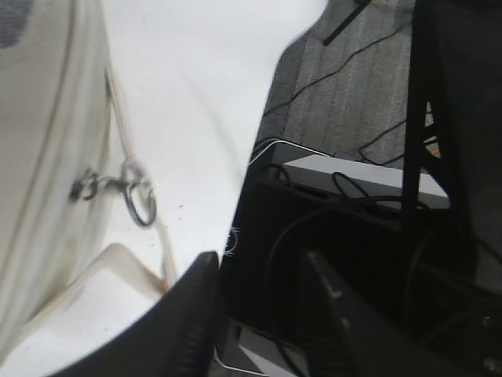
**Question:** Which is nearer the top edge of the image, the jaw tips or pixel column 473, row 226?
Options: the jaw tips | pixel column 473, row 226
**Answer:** pixel column 473, row 226

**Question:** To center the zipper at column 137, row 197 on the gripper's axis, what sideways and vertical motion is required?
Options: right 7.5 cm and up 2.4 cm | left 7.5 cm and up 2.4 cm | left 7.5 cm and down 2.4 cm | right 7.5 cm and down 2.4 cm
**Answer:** left 7.5 cm and down 2.4 cm

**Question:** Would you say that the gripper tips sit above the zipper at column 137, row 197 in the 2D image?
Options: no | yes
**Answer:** no

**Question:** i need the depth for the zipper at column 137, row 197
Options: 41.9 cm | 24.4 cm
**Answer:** 24.4 cm

